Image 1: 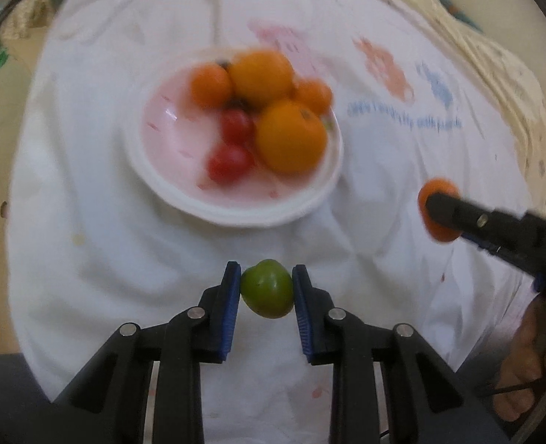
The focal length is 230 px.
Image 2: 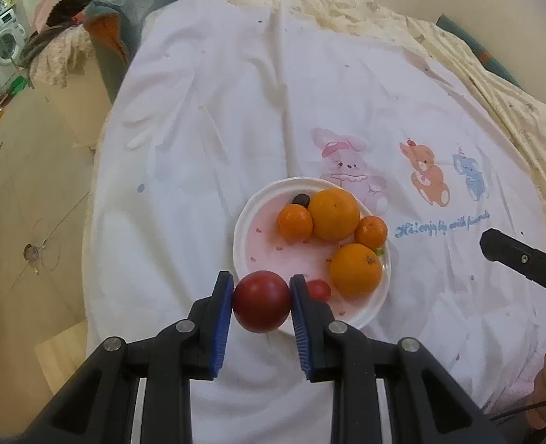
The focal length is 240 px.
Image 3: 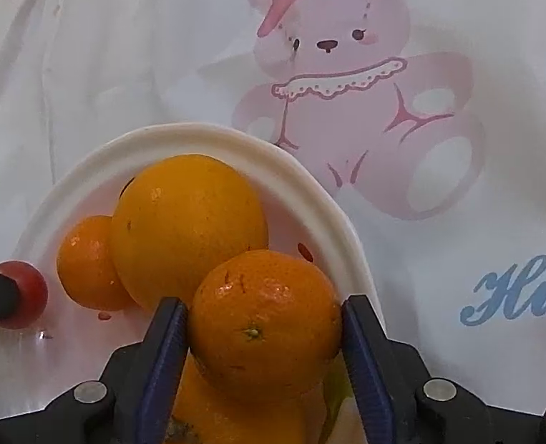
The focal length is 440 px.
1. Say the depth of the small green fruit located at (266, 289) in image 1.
The range from the camera to the small green fruit located at (266, 289) in image 1 is 109 millimetres.
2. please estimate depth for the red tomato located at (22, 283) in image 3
The range from the camera to the red tomato located at (22, 283) in image 3 is 167 millimetres.
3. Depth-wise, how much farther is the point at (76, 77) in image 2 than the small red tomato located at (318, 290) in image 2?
How much farther the point at (76, 77) in image 2 is than the small red tomato located at (318, 290) in image 2 from the camera: 171 millimetres.
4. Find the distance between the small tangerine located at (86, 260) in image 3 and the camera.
Seen from the camera, the small tangerine located at (86, 260) in image 3 lies at a depth of 175 millimetres.
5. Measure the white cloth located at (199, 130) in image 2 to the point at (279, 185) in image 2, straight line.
The white cloth located at (199, 130) in image 2 and the point at (279, 185) in image 2 sit about 137 millimetres from each other.
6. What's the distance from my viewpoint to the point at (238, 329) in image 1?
The distance between the lens and the point at (238, 329) in image 1 is 155 millimetres.
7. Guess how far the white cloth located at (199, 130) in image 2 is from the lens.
The distance between the lens and the white cloth located at (199, 130) in image 2 is 313 millimetres.
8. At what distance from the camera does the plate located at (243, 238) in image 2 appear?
Looking through the camera, the plate located at (243, 238) in image 2 is about 261 millimetres away.
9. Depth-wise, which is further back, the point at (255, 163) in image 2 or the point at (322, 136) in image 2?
Measured from the camera, the farther of the point at (255, 163) in image 2 and the point at (322, 136) in image 2 is the point at (322, 136) in image 2.
